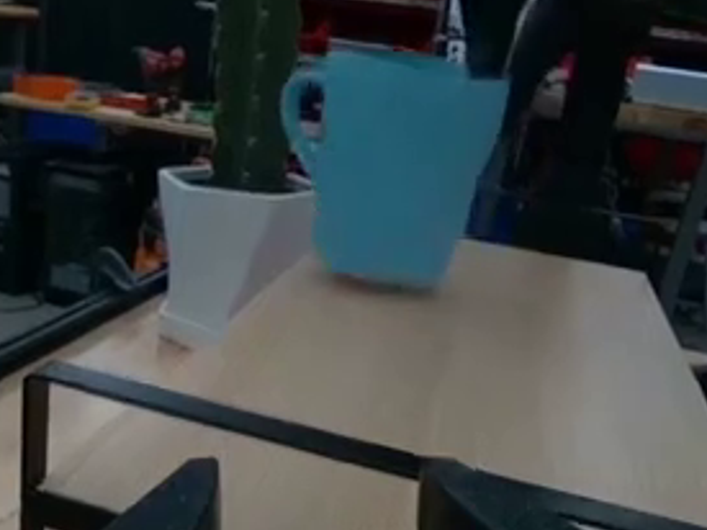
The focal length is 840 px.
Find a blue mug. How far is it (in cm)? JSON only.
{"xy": [412, 117], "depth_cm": 38.4}
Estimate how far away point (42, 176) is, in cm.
314.7
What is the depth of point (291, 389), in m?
0.30
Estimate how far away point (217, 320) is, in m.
0.69
